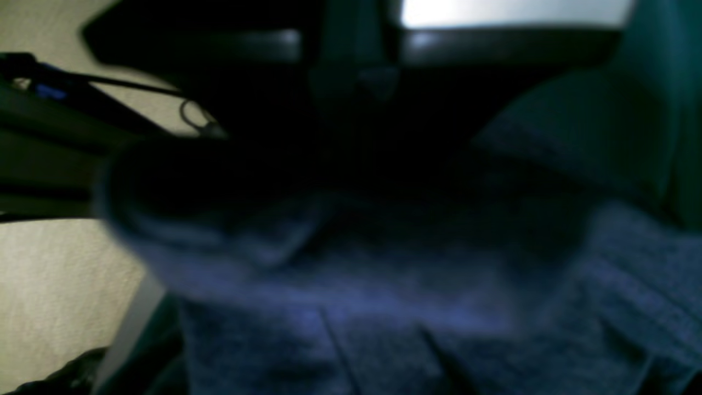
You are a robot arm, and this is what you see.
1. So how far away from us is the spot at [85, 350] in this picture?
82.4 cm
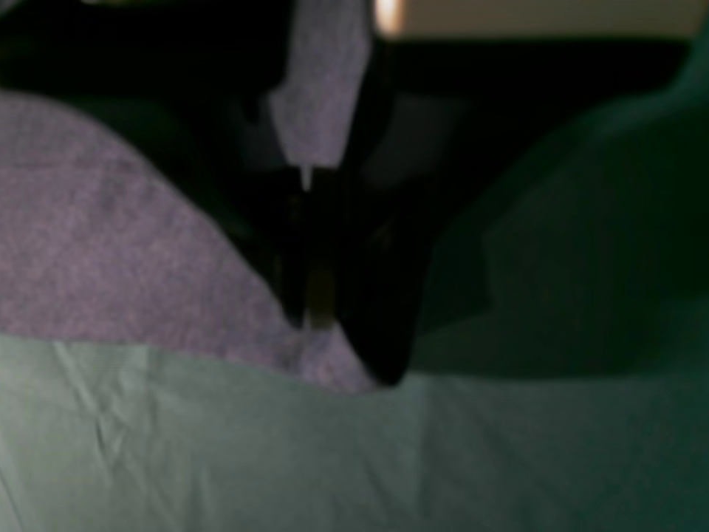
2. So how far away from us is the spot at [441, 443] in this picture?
12.4 cm
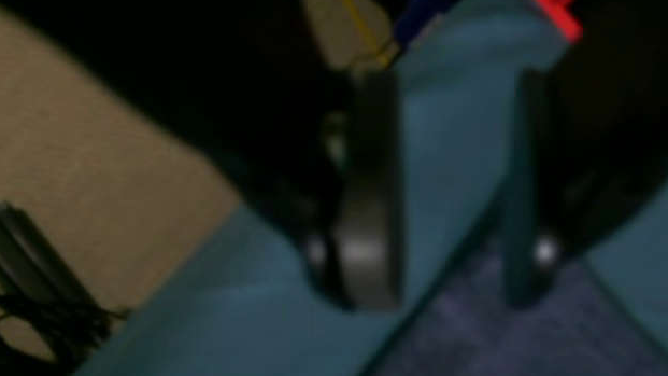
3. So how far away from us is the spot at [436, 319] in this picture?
20.2 cm
